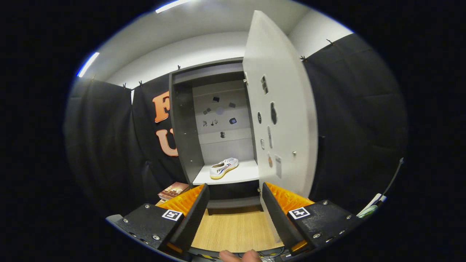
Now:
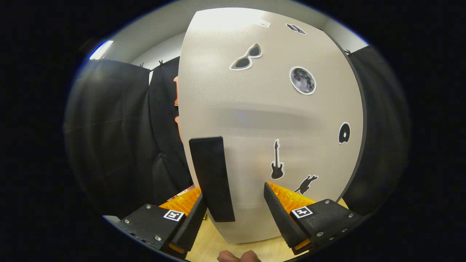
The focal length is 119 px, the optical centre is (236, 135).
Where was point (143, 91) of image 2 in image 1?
[128, 109]
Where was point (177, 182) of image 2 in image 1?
[162, 185]
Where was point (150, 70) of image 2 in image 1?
[131, 90]
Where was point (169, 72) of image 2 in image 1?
[148, 92]
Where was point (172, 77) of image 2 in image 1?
[151, 98]
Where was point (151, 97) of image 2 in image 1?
[135, 114]
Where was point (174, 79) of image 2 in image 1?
[153, 100]
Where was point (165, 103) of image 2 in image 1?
[146, 120]
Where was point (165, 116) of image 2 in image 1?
[148, 130]
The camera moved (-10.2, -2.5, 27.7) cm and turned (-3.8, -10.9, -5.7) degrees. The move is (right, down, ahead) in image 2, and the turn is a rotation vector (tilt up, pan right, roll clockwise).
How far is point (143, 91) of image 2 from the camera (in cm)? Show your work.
Match in image 1: (128, 109)
Lens distortion: too large to triangulate
Depth by eye ≈ 82.8 cm
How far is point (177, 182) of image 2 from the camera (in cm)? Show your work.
Match in image 1: (162, 185)
Lens distortion: too large to triangulate
Depth by eye ≈ 95.9 cm
